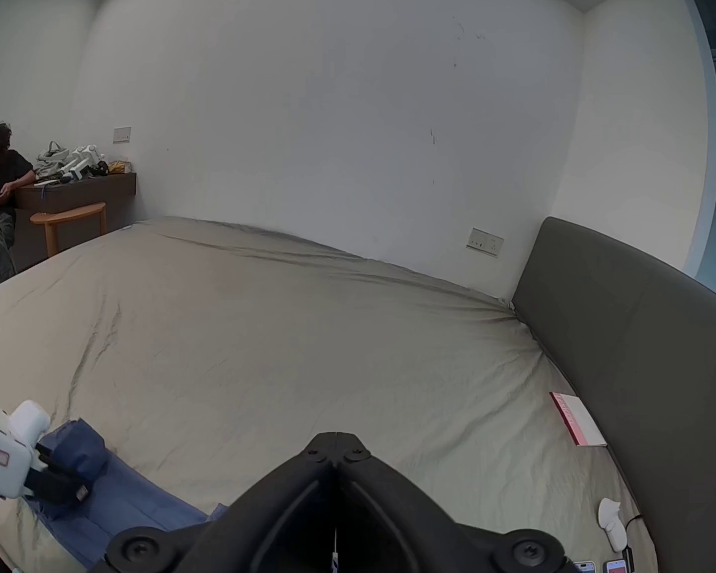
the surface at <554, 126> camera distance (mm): 1027
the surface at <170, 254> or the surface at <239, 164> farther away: surface at <239, 164>
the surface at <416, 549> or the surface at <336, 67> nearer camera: surface at <416, 549>
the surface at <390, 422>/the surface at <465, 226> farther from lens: surface at <465, 226>
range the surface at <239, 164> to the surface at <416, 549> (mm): 1506
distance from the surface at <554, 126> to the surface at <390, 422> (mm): 1481
